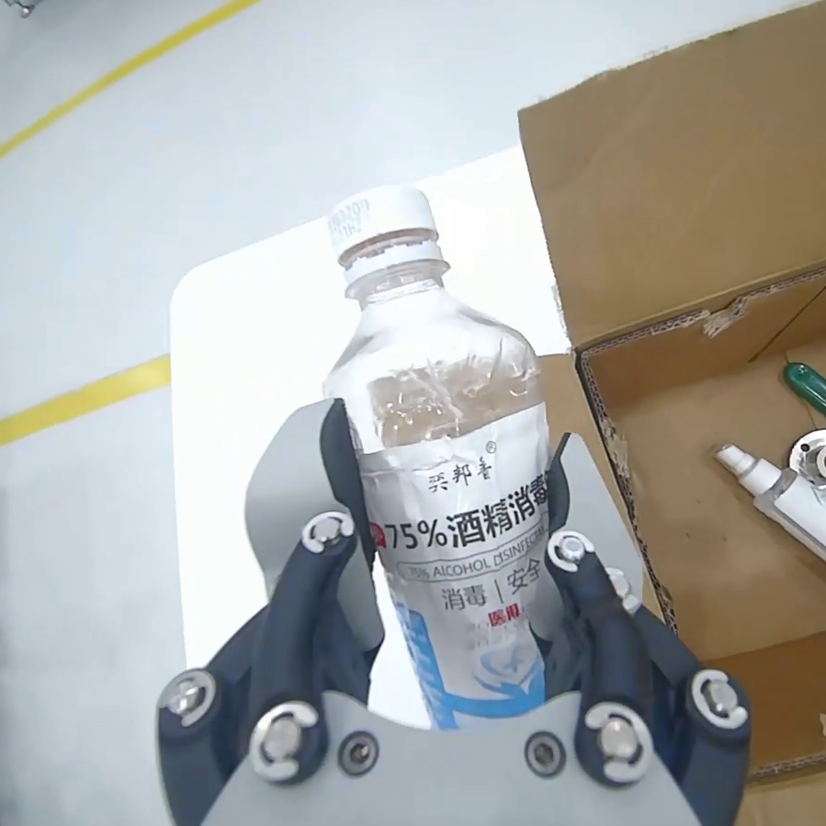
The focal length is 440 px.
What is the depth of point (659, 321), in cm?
23.9
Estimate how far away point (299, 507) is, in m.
0.101
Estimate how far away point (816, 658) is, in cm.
28.6
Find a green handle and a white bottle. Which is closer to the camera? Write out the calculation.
Green handle: pixel (801, 378), depth ≈ 34.9 cm
White bottle: pixel (818, 522), depth ≈ 30.9 cm
Comparison: 30.9 < 34.9
Closer to the camera: white bottle
